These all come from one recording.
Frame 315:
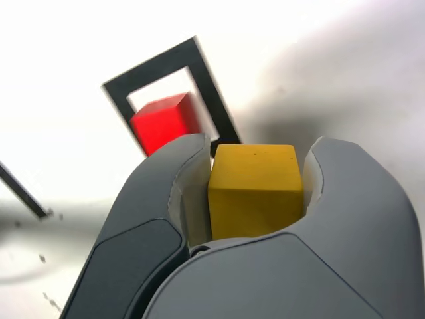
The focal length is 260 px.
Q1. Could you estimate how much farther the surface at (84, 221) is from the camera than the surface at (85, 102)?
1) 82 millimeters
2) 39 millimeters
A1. 1

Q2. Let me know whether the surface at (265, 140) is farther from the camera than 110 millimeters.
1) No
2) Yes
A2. 2

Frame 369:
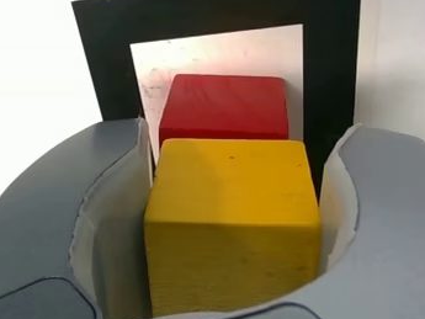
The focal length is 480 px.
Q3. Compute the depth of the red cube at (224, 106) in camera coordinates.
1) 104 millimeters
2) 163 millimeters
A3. 2

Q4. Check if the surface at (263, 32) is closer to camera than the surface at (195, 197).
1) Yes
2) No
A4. 2

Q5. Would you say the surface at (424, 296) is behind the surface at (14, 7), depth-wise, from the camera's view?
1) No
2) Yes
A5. 1

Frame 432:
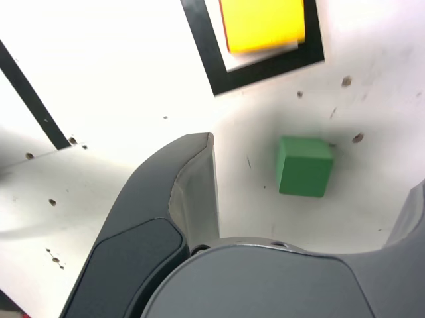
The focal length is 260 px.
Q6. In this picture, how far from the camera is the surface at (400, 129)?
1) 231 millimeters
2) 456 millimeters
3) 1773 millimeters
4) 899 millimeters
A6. 1

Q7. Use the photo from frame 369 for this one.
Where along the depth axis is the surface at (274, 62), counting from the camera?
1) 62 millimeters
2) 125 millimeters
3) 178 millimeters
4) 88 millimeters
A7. 3

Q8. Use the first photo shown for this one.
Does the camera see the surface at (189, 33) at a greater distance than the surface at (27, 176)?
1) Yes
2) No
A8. 2

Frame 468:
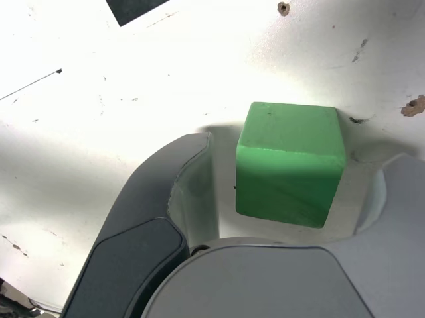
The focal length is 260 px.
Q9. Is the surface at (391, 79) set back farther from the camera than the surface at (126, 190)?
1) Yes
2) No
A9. 1

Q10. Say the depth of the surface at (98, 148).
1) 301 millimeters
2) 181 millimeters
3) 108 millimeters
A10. 2

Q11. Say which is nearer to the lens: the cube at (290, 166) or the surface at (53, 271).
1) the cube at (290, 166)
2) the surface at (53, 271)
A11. 1

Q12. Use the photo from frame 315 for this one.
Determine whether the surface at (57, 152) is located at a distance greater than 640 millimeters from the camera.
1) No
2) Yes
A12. 1

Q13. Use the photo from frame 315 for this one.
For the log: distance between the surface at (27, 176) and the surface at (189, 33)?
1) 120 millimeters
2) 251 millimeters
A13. 2

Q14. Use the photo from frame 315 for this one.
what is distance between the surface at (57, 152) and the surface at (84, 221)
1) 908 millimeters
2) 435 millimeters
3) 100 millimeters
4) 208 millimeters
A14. 3

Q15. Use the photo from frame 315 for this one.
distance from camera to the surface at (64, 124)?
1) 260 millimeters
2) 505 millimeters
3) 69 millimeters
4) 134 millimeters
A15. 1

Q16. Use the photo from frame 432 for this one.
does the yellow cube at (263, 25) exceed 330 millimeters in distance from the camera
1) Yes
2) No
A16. 2

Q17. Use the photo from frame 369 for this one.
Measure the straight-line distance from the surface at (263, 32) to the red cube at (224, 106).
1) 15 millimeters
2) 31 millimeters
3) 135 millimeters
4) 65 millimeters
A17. 2

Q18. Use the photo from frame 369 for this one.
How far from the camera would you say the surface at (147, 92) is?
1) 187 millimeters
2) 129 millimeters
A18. 1

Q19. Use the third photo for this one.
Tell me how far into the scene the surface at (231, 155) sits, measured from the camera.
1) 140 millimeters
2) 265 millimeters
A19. 2

